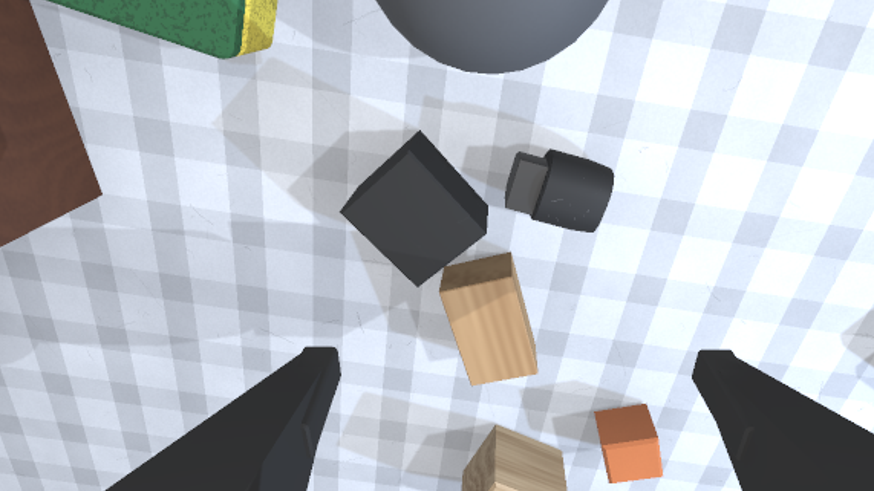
side shift to align with the cube seen at (x=629, y=444) = Right 0.046 m.
offset from gripper axis to the plug seen at (x=559, y=190) = Right 0.014 m, up 0.022 m.
the block seen at (x=418, y=210) from fingertips, gripper axes = Left 0.024 m, up 0.017 m, forward 0.045 m.
EE-frame vertical error the cube seen at (x=629, y=444) = Down 0.072 m.
point (x=381, y=191) gripper-relative location = Left 0.034 m, up 0.022 m, forward 0.046 m.
point (x=629, y=161) above/below tool axis (wrist cam) = Up 0.024 m.
